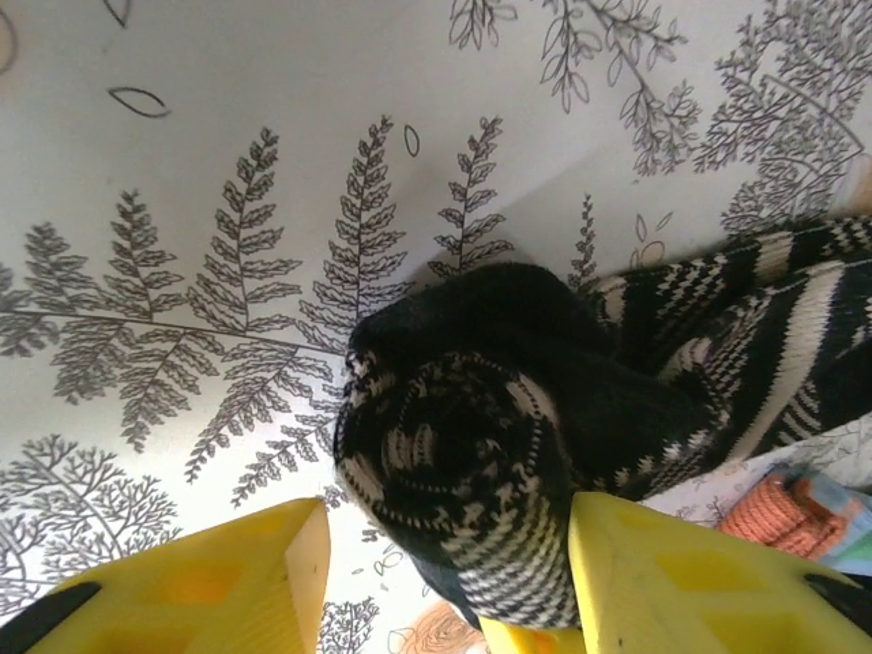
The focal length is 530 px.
Which lateral direction increases the gripper's distance from the orange-cuffed sock near (x=780, y=515)?
left
To reach the black-and-cream sock near (x=457, y=470), which way would the orange-cuffed sock near (x=780, y=515) need to slide across the image, right or left?
left
Seen from the camera, does the orange-cuffed sock near (x=780, y=515) have to move closer or farther to get over to the black-and-cream sock near (x=457, y=470)?
closer
